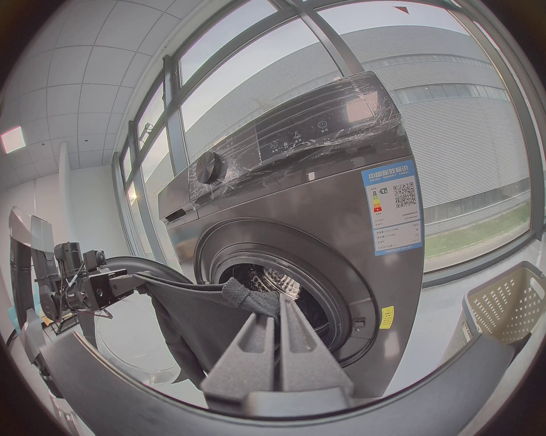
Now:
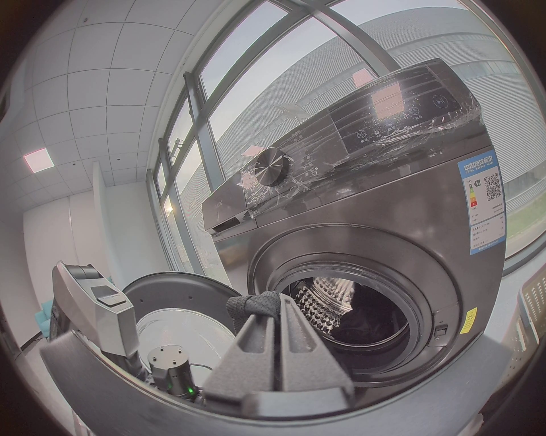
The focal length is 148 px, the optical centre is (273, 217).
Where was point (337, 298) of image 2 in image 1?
[282, 286]
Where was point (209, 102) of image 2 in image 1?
[183, 89]
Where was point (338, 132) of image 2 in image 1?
[257, 142]
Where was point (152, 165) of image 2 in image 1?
[119, 149]
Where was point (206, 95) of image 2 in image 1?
[182, 82]
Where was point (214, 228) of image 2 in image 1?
[166, 218]
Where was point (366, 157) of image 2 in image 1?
[274, 165]
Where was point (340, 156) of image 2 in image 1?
[255, 163]
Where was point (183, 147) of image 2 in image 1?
[152, 132]
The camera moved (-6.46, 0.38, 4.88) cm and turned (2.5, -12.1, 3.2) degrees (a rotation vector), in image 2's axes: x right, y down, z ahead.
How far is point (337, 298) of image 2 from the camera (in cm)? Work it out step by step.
Same point in image 1: (282, 286)
Lens distortion: too large to triangulate
Estimated depth: about 51.3 cm
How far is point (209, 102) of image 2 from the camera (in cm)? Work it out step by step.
Same point in image 1: (183, 89)
Lens distortion: too large to triangulate
Estimated depth: about 127.7 cm
